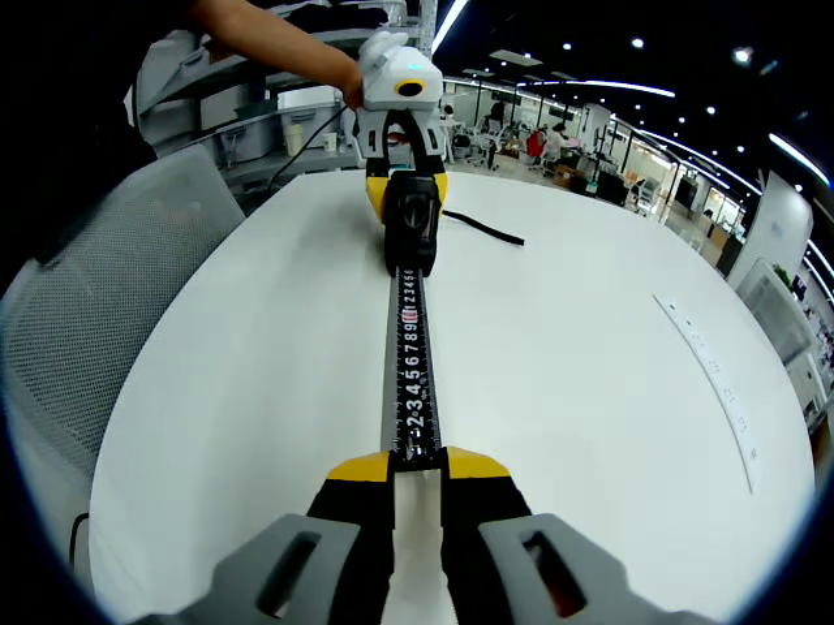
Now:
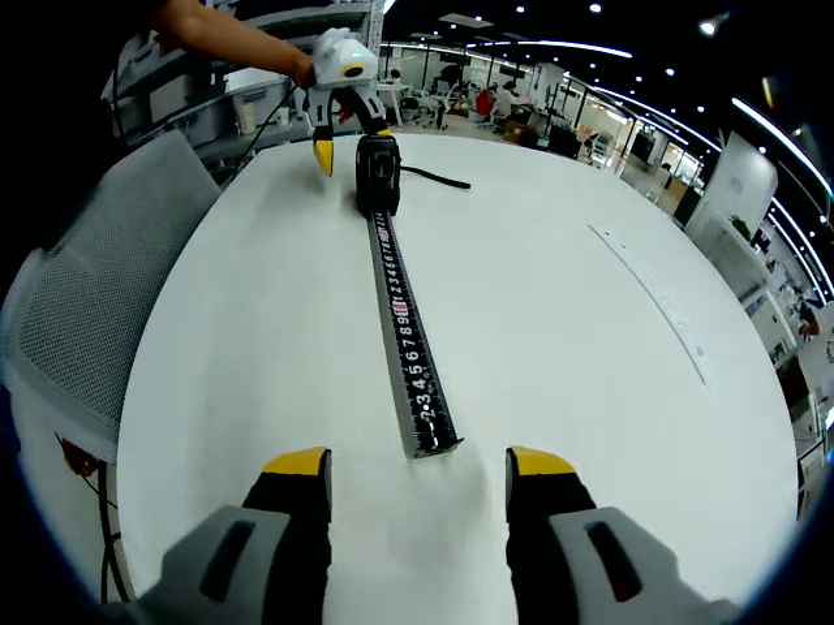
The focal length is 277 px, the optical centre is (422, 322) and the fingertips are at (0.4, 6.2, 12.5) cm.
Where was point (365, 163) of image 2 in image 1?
[394, 205]
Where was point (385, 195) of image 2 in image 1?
[417, 250]
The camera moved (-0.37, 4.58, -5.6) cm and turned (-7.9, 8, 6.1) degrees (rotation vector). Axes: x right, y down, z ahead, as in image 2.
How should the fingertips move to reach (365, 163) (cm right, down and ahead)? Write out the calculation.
Match in image 1: (394, 205)
Lens distortion: too large to triangulate
Estimated depth ≈ 25.3 cm
Right of the camera ≈ -6.0 cm
Down from the camera ≈ -16.8 cm
Offset = (right, down, depth) - fingertips = (-6.0, -16.8, 25.3) - (0.4, 6.2, 12.5) = (-6.4, -23.0, 12.8) cm
Would closing now pinch that exact spot? no
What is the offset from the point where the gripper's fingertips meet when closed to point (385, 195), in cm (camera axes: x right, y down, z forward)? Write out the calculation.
Match in image 1: (417, 250)
Lens distortion: too large to triangulate
Estimated depth ≈ 27.2 cm
Right of the camera ≈ -4.0 cm
Down from the camera ≈ -13.5 cm
Offset = (right, down, depth) - fingertips = (-4.0, -13.5, 27.2) - (0.4, 6.2, 12.5) = (-4.4, -19.7, 14.7) cm
Would closing now pinch that exact spot? no
